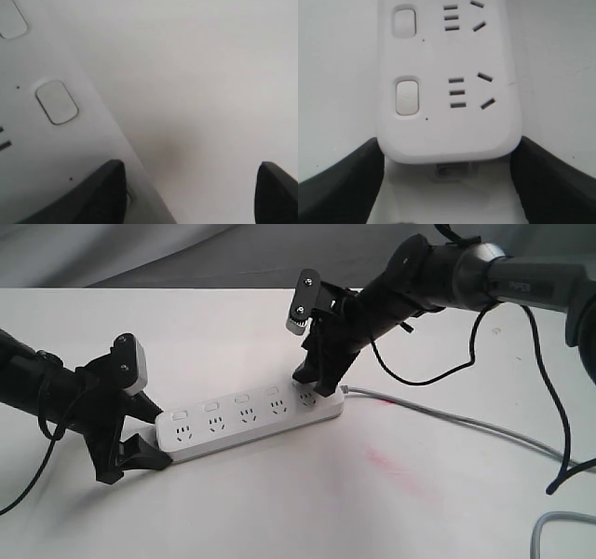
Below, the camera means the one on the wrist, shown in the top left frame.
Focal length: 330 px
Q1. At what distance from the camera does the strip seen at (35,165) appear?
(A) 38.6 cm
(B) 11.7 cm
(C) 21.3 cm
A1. (B) 11.7 cm

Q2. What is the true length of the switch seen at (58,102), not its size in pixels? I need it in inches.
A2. 0.6 in

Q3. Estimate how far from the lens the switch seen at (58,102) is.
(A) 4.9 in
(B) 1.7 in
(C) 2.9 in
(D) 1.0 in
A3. (A) 4.9 in

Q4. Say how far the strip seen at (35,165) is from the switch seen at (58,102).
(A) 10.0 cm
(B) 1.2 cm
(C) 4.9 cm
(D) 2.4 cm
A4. (D) 2.4 cm

